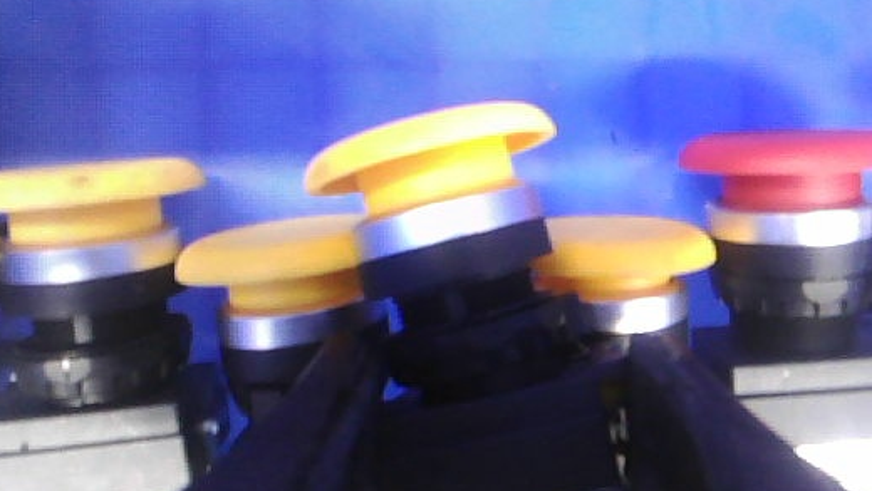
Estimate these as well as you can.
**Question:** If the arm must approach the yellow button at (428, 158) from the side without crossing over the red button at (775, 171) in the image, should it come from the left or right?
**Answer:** left

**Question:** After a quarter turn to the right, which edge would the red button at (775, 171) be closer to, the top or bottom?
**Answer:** bottom

